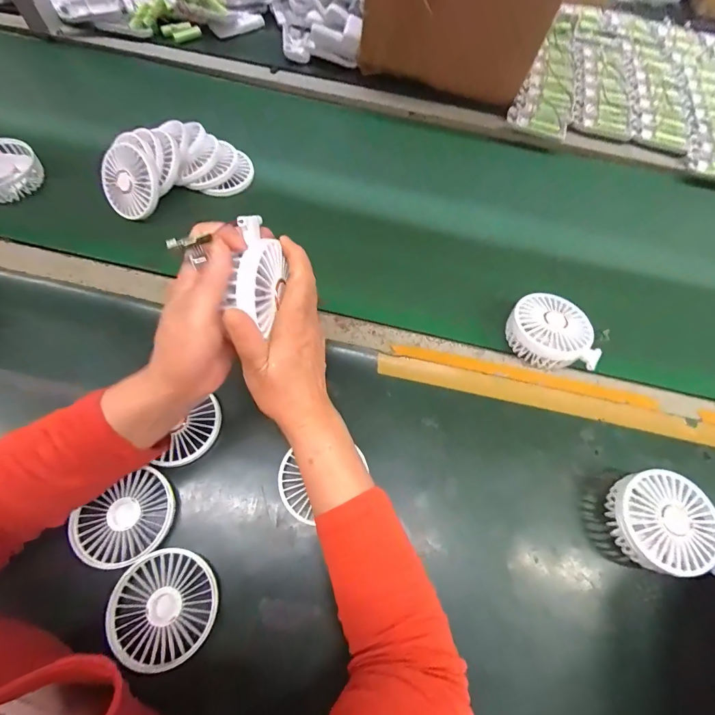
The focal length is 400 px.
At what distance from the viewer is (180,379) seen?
293 mm

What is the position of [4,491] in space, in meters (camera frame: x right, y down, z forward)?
(-0.270, 0.102, 0.302)

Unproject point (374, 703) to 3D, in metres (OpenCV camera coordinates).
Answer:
(0.010, 0.212, 0.243)

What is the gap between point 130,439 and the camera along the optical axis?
0.32 meters

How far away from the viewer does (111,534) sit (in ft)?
1.19

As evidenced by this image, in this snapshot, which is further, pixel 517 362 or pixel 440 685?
pixel 517 362

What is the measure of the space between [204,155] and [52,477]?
43.1 cm

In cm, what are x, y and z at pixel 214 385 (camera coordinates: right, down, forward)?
(-11.5, 2.2, 31.9)

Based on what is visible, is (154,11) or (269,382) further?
(154,11)

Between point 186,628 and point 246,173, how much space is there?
541 millimetres

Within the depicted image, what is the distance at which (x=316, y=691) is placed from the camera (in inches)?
12.76

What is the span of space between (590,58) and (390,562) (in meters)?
0.94

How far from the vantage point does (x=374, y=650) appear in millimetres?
280

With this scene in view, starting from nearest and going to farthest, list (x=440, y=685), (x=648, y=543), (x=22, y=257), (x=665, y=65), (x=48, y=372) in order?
(x=440, y=685), (x=648, y=543), (x=48, y=372), (x=22, y=257), (x=665, y=65)

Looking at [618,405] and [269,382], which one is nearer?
[269,382]

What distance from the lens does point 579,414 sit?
0.44 m

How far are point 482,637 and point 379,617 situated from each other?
145mm

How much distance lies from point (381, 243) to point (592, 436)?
351 mm

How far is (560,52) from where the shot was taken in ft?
2.40

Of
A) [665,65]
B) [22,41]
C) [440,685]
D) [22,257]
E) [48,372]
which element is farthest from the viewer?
[665,65]

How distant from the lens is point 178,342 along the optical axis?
0.29 m

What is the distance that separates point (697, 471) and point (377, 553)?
0.37 meters

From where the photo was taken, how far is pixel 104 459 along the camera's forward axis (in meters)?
0.32
